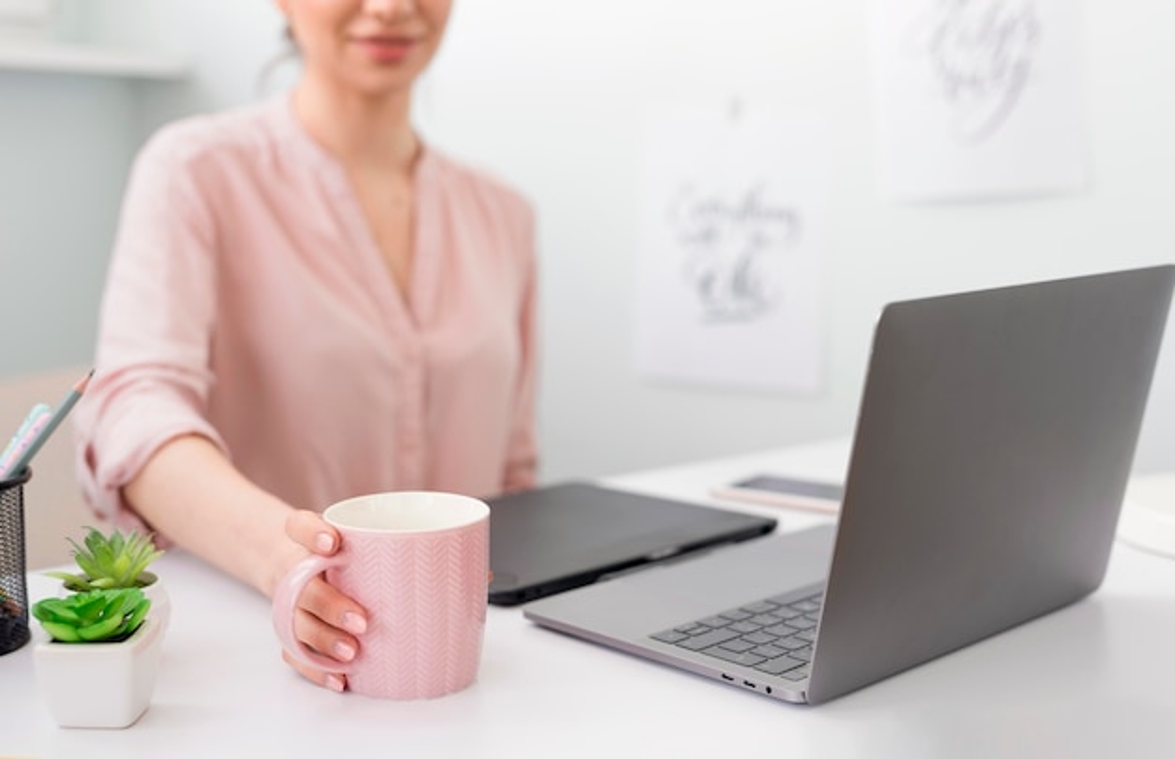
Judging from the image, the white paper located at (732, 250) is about 27 cm long.
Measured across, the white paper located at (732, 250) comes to 18 cm.
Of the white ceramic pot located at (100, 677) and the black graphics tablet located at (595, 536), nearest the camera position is the white ceramic pot.
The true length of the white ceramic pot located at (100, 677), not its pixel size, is 7 cm.
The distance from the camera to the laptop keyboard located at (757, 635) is 129 cm.
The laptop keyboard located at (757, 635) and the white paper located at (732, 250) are 95 cm apart.
